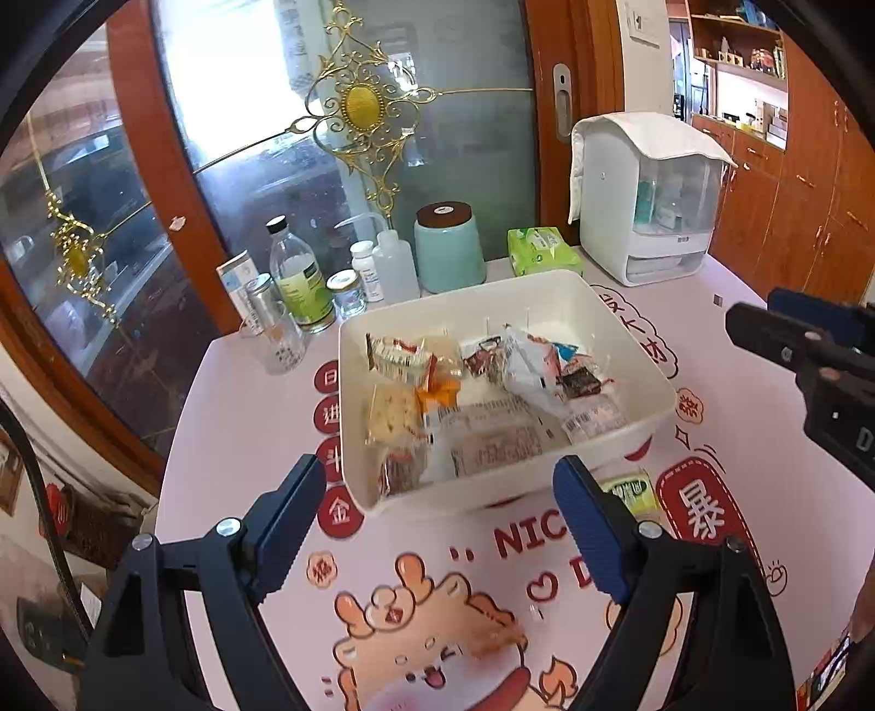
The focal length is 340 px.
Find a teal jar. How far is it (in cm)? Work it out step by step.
Pixel: (449, 249)
Endpoints: (416, 252), (479, 238)
Apparent size = √((479 - 416)² + (252 - 238)²) = 65 px
Actual size ≈ 10.0 cm
Distance from the camera = focal length × actual size / apparent size = 340 × 10.0 / 65 = 52.3 cm
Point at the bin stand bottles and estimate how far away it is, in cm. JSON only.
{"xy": [298, 279], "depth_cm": 45.9}
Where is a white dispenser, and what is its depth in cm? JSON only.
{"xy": [646, 203], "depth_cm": 40.3}
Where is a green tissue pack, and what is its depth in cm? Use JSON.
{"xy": [542, 252], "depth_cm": 48.2}
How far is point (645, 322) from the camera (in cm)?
44.5
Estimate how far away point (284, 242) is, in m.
0.432
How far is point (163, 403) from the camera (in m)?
0.743
